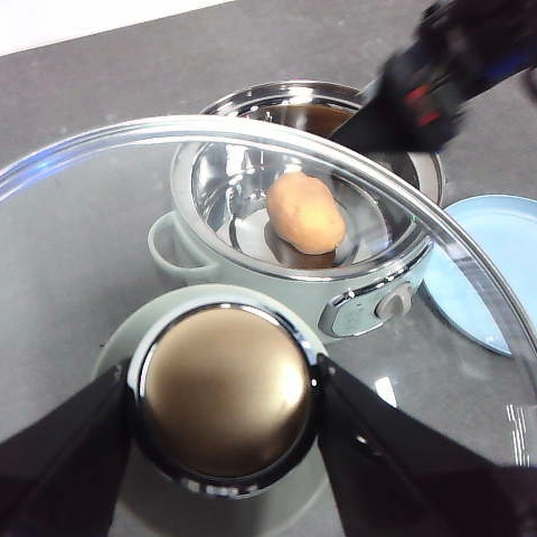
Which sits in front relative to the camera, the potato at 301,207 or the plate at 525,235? Depth-wise, of the potato at 301,207 and the plate at 525,235, the nearer is the potato.
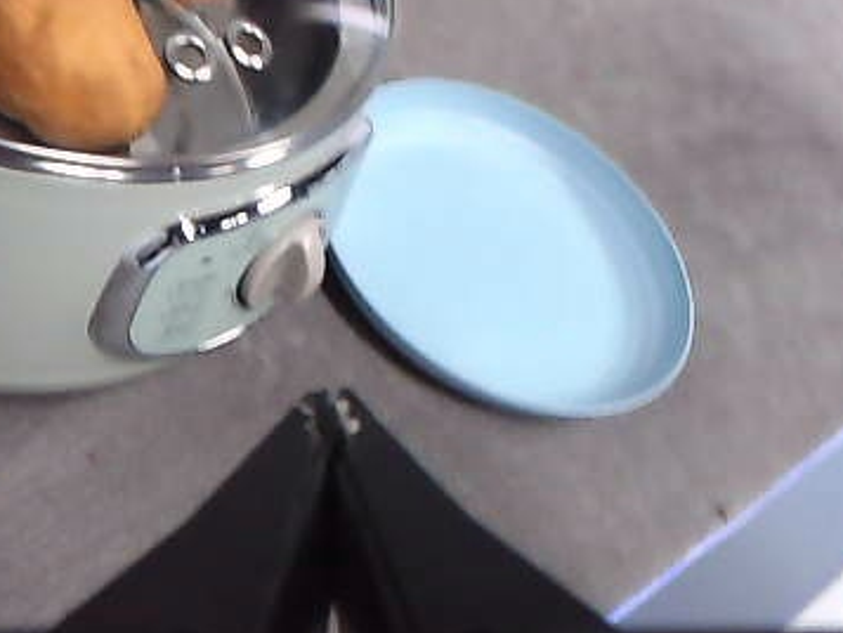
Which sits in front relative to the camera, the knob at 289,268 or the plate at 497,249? Depth-wise, of the knob at 289,268 and the plate at 497,249, the nearer is the knob.
